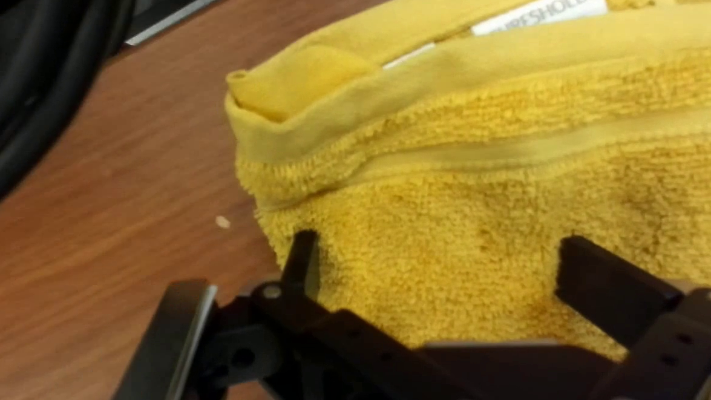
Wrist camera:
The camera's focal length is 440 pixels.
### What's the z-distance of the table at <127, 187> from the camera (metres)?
0.178

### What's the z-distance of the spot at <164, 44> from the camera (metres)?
0.171

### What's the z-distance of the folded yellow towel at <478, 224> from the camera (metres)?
0.155

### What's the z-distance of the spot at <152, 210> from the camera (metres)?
0.178

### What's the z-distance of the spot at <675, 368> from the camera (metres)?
0.079

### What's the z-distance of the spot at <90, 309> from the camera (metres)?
0.185

